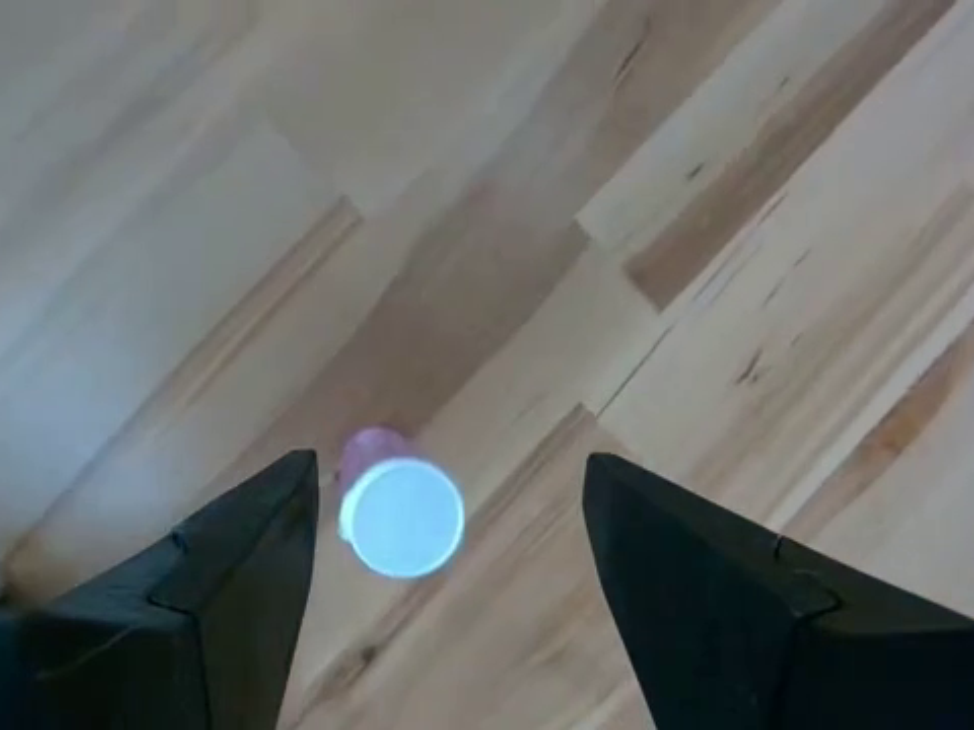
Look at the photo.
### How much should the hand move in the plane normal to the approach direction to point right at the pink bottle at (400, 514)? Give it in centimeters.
Left by 1.1 cm; down by 3.4 cm.

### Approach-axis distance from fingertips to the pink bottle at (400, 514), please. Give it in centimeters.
4.5 cm.

